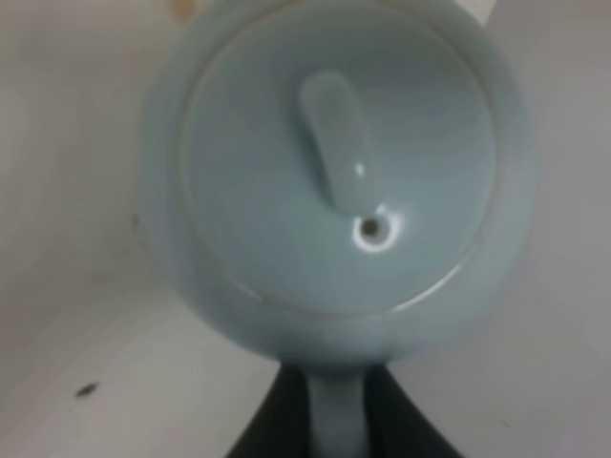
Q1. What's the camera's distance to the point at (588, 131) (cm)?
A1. 30.3 centimeters

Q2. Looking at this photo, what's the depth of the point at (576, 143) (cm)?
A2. 30.3 centimeters

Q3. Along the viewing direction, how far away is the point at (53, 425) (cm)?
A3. 24.7 centimeters

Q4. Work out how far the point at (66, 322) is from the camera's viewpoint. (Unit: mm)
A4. 224 millimeters

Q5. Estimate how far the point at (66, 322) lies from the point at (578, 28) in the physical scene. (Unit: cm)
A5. 27.8 centimeters

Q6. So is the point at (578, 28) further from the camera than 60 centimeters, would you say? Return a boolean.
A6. false

